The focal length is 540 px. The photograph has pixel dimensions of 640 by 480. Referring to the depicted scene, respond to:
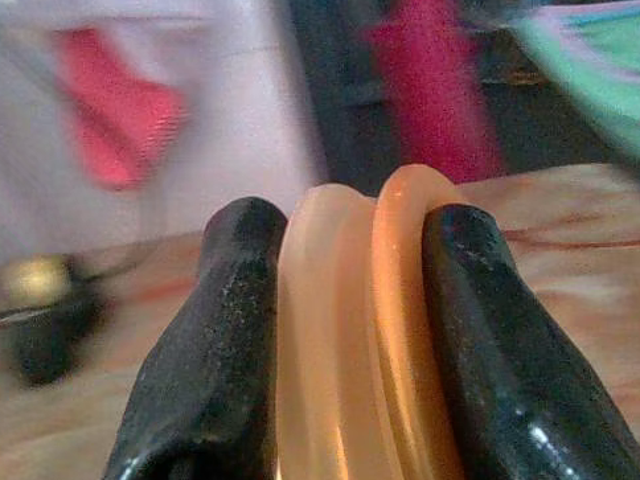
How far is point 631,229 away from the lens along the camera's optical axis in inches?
14.73

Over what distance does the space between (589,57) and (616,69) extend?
0.095 feet

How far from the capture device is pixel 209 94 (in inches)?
21.84

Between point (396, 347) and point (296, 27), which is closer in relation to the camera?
point (396, 347)

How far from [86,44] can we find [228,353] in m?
0.51

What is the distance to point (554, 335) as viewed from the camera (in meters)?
0.07

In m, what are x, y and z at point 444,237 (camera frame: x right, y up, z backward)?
(0.020, 0.000, -0.087)

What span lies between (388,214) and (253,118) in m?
0.51

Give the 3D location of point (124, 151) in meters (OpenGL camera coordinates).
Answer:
(-0.211, 0.096, -0.568)

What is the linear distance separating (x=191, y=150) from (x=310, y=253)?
0.52 meters

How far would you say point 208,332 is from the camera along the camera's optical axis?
2.58 inches

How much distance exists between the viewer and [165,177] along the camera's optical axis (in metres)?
0.59

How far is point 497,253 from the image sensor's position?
3.21 inches

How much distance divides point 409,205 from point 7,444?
351 millimetres

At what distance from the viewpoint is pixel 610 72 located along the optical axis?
53.1cm

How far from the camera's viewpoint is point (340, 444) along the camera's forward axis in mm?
69

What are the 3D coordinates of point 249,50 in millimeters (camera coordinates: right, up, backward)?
(-74, 198, -546)

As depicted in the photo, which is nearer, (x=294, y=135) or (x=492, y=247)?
(x=492, y=247)

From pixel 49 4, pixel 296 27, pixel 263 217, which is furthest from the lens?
pixel 296 27

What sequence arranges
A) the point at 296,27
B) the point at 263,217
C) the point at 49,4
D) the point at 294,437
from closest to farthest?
the point at 294,437, the point at 263,217, the point at 49,4, the point at 296,27

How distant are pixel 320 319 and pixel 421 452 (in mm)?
23

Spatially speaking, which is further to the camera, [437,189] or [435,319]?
[437,189]

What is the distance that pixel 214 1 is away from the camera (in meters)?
0.52
